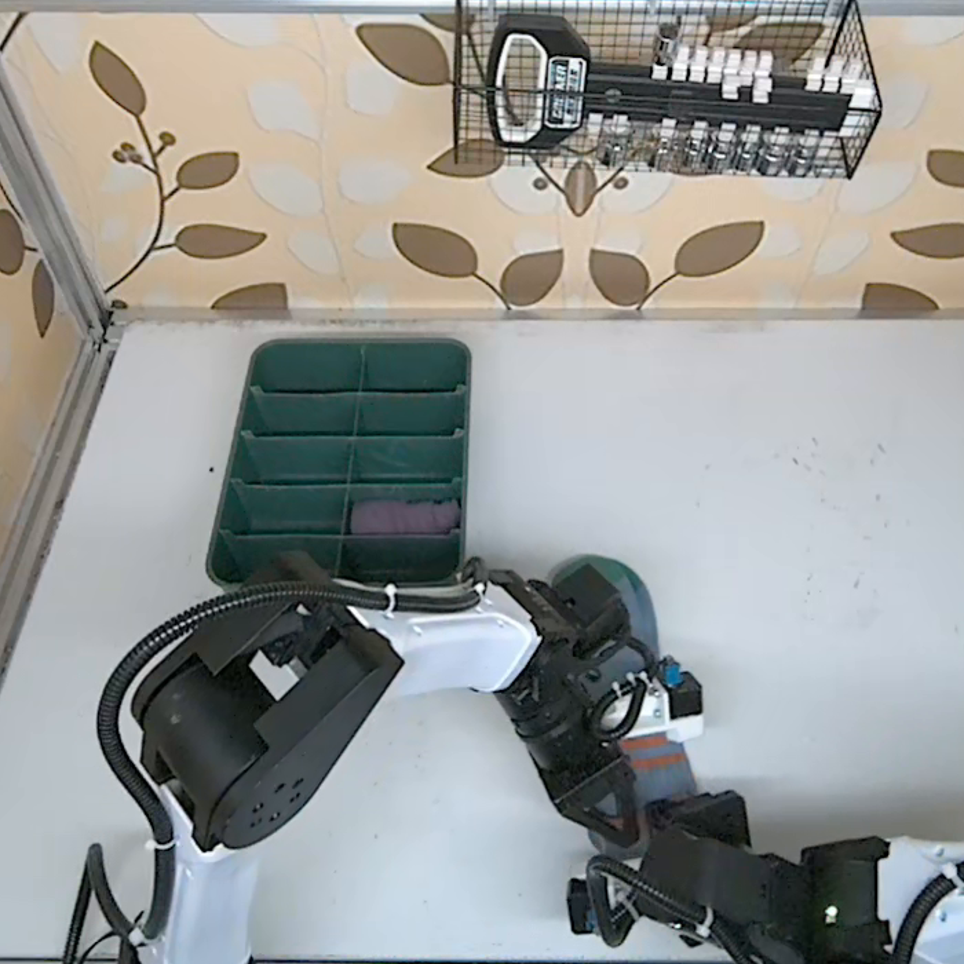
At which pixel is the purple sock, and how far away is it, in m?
(367, 515), 0.980 m
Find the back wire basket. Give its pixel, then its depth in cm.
(653, 57), 82.1 cm
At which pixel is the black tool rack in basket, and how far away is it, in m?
(680, 108), 0.846 m
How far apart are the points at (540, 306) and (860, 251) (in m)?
0.383
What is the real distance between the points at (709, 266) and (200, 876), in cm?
88.1
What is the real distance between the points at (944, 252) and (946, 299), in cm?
8.4
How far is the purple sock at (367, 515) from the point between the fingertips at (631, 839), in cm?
37.7
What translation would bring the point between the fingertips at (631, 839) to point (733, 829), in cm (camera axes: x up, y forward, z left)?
3.9, -7.7, -6.7
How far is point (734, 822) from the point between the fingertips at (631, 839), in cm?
11.2
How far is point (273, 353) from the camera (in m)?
1.078
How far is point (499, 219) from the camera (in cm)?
115.6
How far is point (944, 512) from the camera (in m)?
1.062
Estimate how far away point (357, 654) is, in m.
0.511
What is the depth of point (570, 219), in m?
1.158
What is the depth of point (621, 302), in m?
1.255
